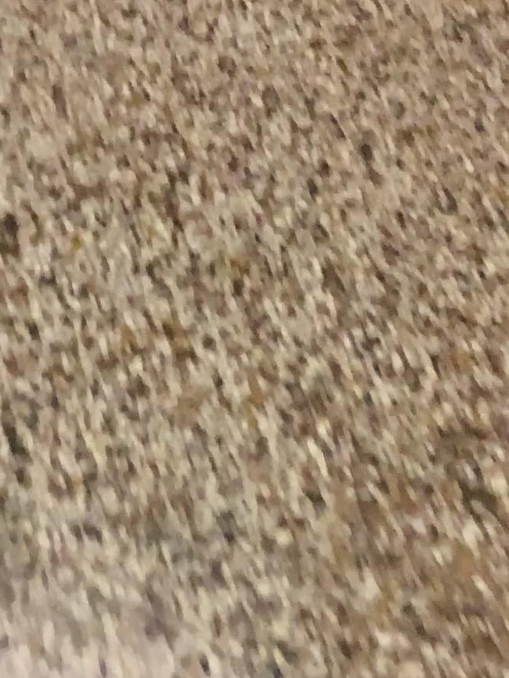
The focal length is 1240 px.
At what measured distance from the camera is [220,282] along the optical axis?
5.44 feet

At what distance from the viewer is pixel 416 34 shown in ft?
6.86

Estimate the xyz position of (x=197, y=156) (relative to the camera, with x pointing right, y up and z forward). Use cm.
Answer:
(-8, 27, 182)

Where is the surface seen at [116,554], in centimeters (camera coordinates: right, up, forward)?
(-15, -24, 136)

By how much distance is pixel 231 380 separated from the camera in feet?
5.08

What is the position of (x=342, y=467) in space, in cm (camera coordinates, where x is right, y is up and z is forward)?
(10, -15, 148)

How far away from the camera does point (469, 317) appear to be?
5.49 feet

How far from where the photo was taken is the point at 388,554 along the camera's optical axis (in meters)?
1.41

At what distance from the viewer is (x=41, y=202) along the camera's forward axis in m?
1.72

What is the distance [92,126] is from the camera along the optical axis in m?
1.84

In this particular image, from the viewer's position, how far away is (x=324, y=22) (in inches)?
82.1

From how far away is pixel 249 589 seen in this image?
1356mm
